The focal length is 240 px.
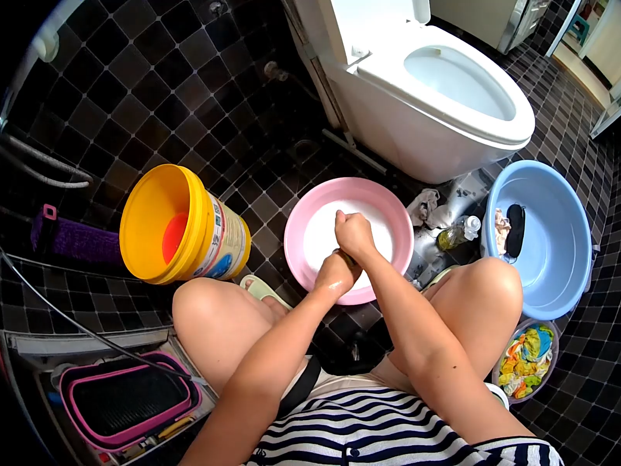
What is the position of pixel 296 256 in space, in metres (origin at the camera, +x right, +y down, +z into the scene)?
(-0.040, 0.067, 0.683)

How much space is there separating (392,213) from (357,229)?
10.06 inches

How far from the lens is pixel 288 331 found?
0.340 metres

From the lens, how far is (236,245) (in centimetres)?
70.8

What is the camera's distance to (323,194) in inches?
26.53

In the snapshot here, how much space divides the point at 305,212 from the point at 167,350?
765 millimetres

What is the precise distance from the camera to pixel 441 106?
373 mm

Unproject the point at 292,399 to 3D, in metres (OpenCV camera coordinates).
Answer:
(-0.039, 0.278, 0.331)

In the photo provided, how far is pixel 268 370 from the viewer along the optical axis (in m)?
0.296

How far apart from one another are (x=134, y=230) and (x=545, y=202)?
1426 mm

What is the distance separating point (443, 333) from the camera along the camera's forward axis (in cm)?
26.6

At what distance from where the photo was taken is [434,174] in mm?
665

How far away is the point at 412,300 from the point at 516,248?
655 mm

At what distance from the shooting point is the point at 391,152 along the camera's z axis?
2.234ft

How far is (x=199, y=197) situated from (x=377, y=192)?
18.17 inches

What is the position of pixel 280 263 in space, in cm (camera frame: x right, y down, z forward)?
(-10.1, 9.9, 78.7)

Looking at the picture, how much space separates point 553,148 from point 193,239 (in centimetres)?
152.8

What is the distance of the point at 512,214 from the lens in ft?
2.130
